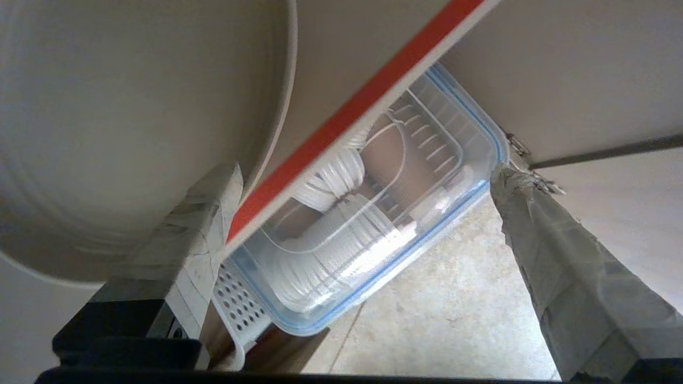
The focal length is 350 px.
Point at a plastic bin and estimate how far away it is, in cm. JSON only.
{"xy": [361, 219], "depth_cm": 36.9}
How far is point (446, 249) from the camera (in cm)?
62.8
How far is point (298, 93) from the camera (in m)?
0.157
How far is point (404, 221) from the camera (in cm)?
34.4
